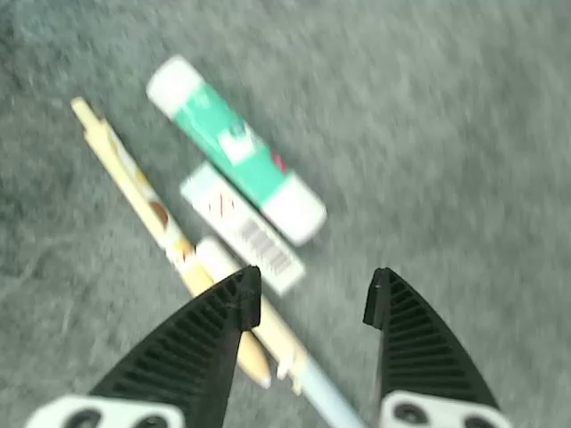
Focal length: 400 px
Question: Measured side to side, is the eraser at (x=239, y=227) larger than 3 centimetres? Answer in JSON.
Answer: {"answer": false}

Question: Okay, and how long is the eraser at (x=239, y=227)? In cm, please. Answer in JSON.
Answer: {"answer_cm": 6.7}

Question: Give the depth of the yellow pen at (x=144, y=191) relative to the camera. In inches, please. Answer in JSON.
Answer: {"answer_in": 6.6}

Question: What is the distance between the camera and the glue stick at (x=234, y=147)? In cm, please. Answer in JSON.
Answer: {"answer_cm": 15.9}

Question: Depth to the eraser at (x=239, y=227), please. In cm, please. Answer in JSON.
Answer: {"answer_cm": 16.6}

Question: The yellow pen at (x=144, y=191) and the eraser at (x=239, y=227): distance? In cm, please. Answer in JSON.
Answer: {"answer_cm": 4.2}

